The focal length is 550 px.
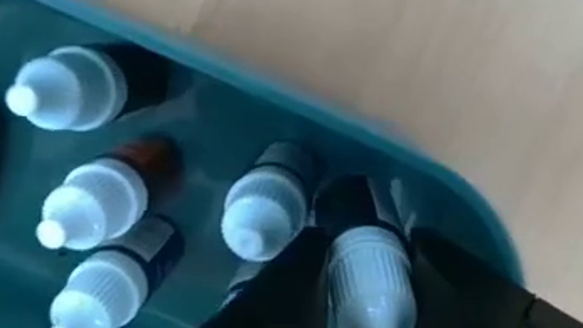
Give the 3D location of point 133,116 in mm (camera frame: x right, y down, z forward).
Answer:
(-42, -13, 150)

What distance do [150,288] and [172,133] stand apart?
0.135ft

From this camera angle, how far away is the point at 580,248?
5.68 inches

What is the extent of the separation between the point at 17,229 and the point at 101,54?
75 mm

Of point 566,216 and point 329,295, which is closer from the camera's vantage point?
point 329,295

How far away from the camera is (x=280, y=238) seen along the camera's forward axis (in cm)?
11.0

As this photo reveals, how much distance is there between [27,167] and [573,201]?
0.494 feet

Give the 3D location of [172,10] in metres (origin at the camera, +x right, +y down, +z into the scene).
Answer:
(-0.031, -0.040, 0.144)

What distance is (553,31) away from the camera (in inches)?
5.15

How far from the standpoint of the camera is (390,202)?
0.387 ft

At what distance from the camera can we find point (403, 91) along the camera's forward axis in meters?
0.140

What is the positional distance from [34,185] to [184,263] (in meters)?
0.048

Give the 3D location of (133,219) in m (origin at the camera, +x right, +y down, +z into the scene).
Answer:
(-0.035, 0.012, 0.125)

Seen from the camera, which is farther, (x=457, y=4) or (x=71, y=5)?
(x=457, y=4)

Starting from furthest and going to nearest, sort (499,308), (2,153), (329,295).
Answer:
(2,153) → (329,295) → (499,308)

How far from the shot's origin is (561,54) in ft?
0.433

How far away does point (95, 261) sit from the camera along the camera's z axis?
12.9cm

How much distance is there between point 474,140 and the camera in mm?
141

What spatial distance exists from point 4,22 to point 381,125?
10.3 cm

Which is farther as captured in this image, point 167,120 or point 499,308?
point 167,120

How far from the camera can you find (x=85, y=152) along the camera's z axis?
0.509 feet

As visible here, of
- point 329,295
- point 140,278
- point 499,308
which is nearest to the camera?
point 499,308
